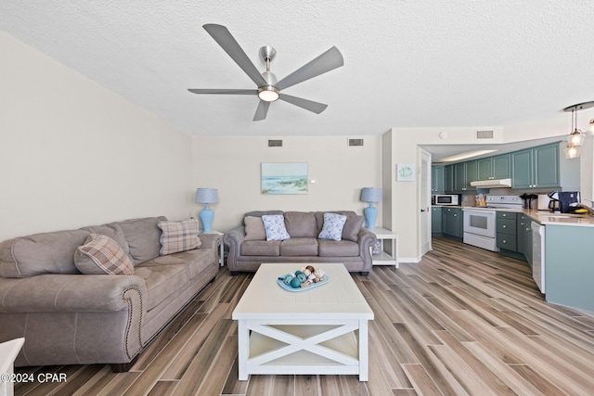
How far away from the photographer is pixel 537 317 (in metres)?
2.13

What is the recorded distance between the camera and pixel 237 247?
3244 millimetres

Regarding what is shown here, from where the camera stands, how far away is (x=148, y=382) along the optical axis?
1.42m

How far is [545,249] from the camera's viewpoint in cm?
244

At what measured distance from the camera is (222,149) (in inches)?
164

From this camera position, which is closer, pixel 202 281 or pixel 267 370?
pixel 267 370

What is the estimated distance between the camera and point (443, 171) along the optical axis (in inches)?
243

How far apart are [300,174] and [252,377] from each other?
3.16m

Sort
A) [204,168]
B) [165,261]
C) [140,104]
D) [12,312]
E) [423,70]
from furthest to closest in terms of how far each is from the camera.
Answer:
[204,168] > [140,104] > [165,261] > [423,70] > [12,312]

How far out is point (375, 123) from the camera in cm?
347

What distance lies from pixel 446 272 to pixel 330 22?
3.65 m

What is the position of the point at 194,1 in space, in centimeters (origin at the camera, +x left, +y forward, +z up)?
(62, 131, 119)

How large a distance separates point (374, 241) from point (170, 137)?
3.60 meters

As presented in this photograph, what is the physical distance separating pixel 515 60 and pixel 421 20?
1098 mm

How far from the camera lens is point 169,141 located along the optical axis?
11.4 feet

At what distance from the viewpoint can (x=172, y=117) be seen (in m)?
3.20

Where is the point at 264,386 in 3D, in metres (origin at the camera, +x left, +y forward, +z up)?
(0.21, 1.39, -1.21)

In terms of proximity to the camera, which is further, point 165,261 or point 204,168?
point 204,168

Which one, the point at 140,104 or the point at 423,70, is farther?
the point at 140,104

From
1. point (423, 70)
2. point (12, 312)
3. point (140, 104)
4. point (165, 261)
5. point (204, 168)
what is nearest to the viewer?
point (12, 312)

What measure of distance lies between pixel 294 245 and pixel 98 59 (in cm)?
287

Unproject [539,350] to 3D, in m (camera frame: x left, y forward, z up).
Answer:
(-1.90, 1.69, -1.19)

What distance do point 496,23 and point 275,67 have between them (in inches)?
63.1
